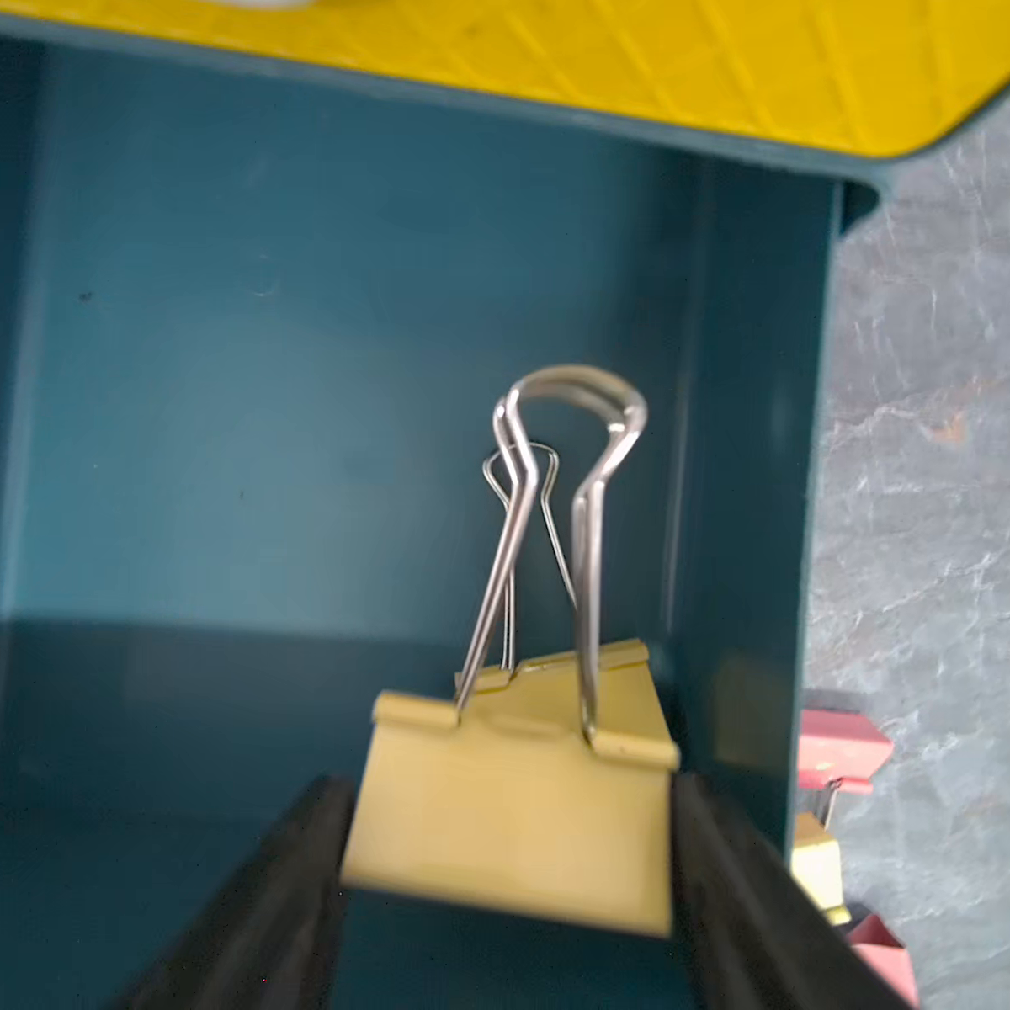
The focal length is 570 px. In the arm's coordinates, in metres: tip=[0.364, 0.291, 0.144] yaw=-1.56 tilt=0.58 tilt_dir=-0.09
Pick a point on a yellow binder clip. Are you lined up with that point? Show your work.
Yellow binder clip: at (518, 813)
Going straight down, the gripper lands at: (510, 815)
Error right in the image ~ 0.001 m
Error up in the image ~ 0.004 m
Image right, in the arm's axes = (cos(yaw), sin(yaw)) = (cos(-1.56), sin(-1.56)) = (0.011, -1.000)
Image up, in the arm's axes = (-sin(yaw), cos(yaw)) = (1.000, 0.011)
Move = error right * image right + error up * image up = 0.001 * (0.011, -1.000) + 0.004 * (1.000, 0.011) = (0.004, -0.001) m
New position = tip + move = (0.364, 0.291) + (0.004, -0.001) = (0.368, 0.290) m
Distance to move = sqrt(0.004**2 + (-0.001)**2) = 0.004 m
Lined up (within 0.02 m)? 0.004 < 0.02, so yes
